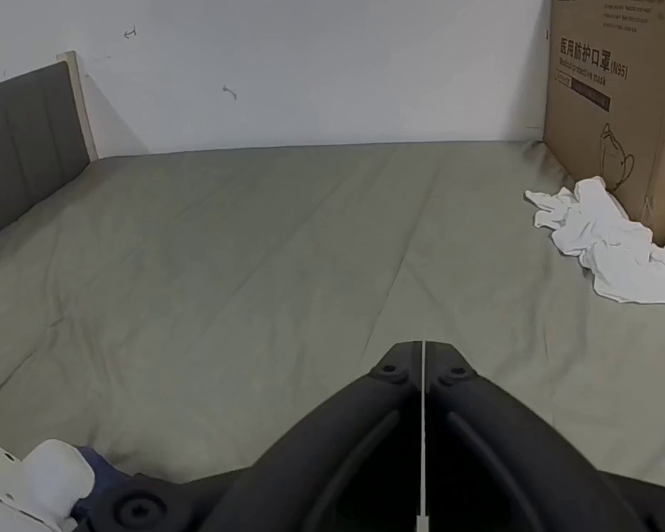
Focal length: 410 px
In this photo, of pixel (187, 56) and pixel (112, 346), the more distant one is pixel (187, 56).
Measured from the camera, pixel (188, 31) is 103 centimetres away.
The direct distance between pixel (121, 114) and pixel (114, 76) works out to 13 centimetres.
The camera is separated from pixel (121, 114) by 122 centimetres.
